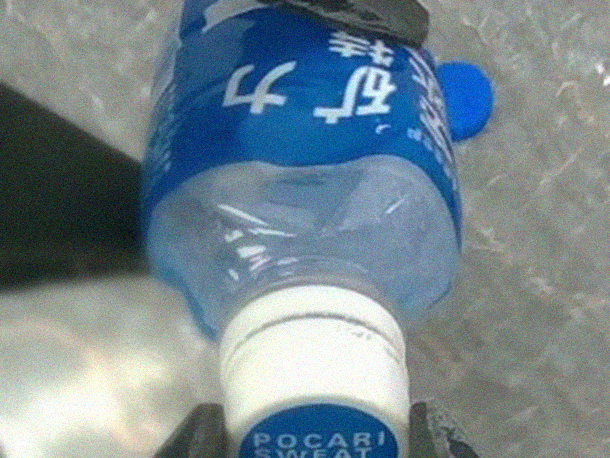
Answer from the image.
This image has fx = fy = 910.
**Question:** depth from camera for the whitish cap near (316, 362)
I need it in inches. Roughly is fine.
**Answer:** 5

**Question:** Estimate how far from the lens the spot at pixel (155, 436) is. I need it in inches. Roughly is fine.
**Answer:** 14

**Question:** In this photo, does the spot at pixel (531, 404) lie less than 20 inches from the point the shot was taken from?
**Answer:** yes

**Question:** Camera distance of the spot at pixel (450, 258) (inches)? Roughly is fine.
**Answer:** 7

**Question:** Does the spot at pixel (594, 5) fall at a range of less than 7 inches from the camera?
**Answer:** no

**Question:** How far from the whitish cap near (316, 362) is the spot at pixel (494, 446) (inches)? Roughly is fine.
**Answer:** 9

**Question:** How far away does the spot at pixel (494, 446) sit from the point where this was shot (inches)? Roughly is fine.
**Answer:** 13

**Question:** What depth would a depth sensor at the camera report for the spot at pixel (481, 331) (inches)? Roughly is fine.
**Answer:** 14

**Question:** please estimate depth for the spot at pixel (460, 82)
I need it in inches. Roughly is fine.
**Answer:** 14

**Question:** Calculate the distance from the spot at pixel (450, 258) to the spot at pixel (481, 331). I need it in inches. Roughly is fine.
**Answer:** 7

